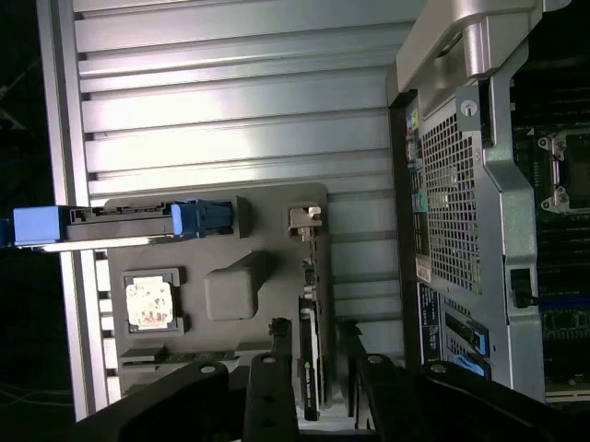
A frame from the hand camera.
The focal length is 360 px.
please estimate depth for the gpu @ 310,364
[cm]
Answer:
Around 27.5 cm.
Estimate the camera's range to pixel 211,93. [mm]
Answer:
Estimated at 352 mm.
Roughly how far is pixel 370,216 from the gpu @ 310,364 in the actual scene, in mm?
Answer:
Close to 148 mm.
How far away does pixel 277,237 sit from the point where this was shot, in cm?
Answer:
About 35.0 cm from the camera.
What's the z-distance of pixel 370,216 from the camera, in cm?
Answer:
The depth is 34.9 cm.
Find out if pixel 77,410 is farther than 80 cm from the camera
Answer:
No.
